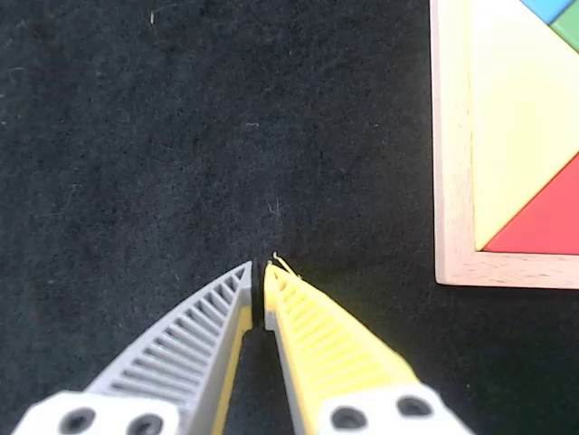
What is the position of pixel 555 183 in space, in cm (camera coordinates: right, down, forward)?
(8.9, -0.9, 13.4)

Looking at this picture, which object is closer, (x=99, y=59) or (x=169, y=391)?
(x=169, y=391)

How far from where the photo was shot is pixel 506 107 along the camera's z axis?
0.14 metres

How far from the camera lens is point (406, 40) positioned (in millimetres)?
142

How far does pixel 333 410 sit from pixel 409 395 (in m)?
0.01

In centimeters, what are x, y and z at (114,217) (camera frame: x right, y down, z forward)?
(-5.6, 0.2, 14.1)

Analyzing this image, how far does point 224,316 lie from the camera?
10.5 cm

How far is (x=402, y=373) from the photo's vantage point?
81mm

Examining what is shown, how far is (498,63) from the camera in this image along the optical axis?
13.9 cm

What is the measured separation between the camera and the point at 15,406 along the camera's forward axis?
13.6 cm

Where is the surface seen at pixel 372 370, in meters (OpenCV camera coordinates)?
(0.018, 0.031, 0.082)

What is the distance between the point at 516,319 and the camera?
0.13m

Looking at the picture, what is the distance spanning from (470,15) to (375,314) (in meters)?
0.11

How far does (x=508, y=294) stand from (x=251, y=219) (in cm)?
8.6

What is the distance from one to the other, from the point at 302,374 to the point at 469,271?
0.07 meters

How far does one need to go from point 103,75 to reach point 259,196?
0.07m

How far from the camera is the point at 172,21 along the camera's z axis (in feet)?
0.48

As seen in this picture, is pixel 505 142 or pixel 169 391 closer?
pixel 169 391

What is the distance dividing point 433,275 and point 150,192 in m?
0.10

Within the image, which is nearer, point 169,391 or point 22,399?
point 169,391

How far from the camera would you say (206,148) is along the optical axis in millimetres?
142
